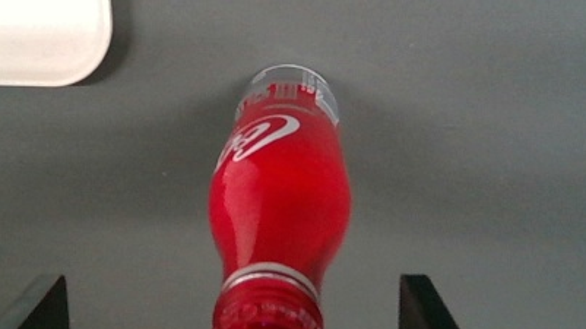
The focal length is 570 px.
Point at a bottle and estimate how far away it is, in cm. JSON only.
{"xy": [279, 187], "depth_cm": 17.4}
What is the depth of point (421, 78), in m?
0.29
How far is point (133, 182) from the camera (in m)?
0.32
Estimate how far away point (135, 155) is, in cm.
31.4
